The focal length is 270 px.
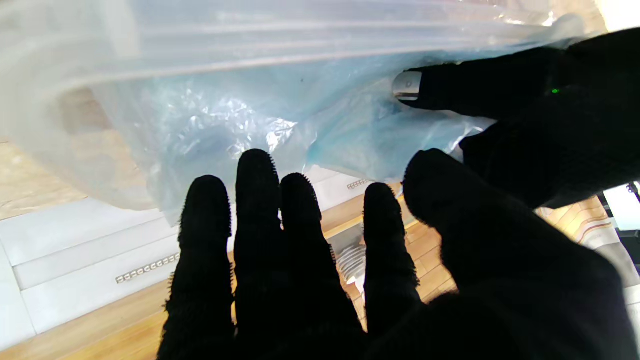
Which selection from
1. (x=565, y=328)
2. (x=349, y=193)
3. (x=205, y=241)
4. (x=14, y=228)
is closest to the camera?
(x=565, y=328)

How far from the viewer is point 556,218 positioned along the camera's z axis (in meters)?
0.729

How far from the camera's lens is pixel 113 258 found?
0.329 m

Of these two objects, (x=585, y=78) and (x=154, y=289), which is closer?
(x=585, y=78)

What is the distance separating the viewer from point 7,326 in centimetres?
27.7

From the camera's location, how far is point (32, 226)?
0.294 m

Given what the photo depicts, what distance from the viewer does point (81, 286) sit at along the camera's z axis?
12.27 inches

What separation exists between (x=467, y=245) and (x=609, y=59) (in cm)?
8.9

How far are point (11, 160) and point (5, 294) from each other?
21.0cm

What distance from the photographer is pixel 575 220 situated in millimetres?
748

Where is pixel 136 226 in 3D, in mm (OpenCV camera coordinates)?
(-233, 59, 344)

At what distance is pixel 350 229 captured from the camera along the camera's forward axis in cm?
46.4

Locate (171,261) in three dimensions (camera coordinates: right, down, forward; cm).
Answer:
(-19.4, 10.8, 35.6)

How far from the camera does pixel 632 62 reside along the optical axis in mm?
87

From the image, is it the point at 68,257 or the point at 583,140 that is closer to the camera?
the point at 583,140

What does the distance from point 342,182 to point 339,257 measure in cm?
13.0

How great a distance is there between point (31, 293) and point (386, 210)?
1.306ft

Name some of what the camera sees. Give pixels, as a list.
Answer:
- film [225, 120]
